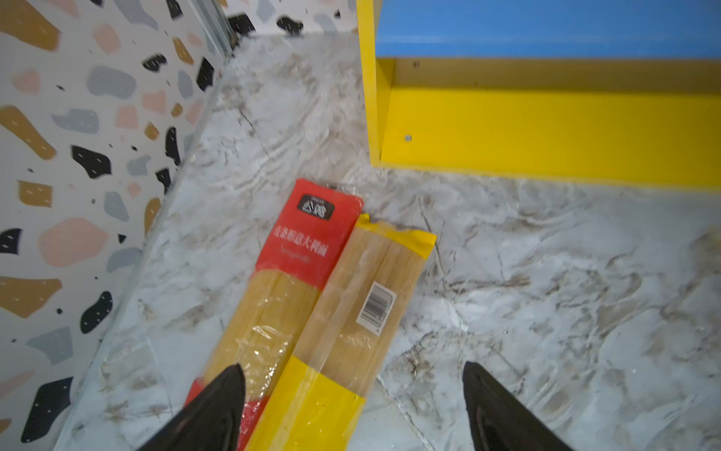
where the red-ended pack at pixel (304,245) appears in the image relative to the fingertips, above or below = above
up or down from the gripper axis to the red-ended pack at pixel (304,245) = down
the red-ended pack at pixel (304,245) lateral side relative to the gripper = left
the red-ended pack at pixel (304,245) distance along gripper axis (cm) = 16.9
